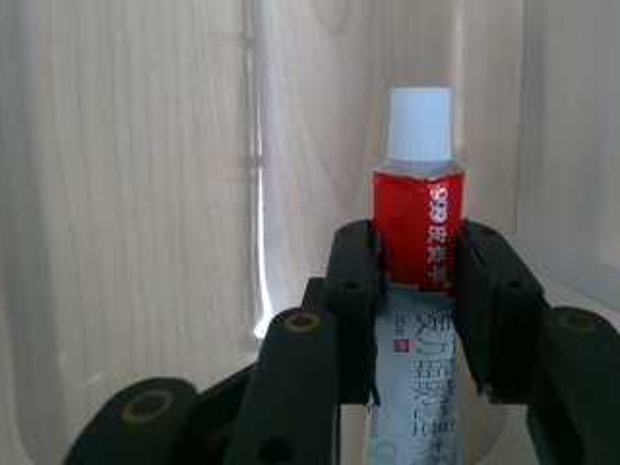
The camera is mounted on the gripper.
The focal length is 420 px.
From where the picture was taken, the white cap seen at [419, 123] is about 9.1 centimeters away.
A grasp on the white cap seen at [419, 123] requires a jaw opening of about 1.4 centimeters.
